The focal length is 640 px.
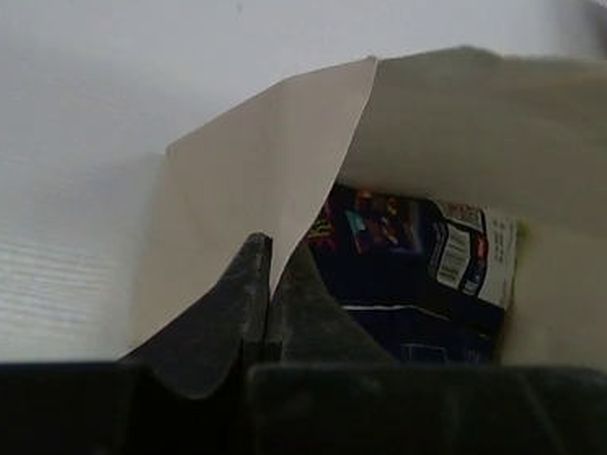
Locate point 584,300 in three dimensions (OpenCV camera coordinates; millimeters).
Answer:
(180, 47, 414)

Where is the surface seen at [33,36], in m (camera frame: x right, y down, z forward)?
(-0.169, -0.119, 0.387)

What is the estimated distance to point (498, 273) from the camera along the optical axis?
17.07 inches

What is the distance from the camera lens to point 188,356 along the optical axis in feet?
0.26

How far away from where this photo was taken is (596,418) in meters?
0.03

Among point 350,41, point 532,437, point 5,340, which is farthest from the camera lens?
point 350,41

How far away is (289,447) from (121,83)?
0.40m

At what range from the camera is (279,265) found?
122 mm

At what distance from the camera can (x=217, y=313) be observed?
0.317 feet

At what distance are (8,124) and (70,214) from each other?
65 mm

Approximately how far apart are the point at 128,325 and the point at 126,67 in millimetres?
163

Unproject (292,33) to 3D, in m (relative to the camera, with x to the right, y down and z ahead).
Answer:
(-0.008, -0.142, 0.457)

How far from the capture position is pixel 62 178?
377 millimetres

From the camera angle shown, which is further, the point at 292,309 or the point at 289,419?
the point at 292,309

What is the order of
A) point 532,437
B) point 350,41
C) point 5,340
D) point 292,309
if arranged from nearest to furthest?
point 532,437 < point 292,309 < point 5,340 < point 350,41

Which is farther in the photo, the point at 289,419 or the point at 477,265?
the point at 477,265

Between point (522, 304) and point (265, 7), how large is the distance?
0.28 metres

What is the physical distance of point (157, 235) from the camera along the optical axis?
1.274 feet

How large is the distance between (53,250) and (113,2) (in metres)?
0.17

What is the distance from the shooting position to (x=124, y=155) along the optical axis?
39.4 centimetres

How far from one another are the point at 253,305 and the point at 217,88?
13.64 inches

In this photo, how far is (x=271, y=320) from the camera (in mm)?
95
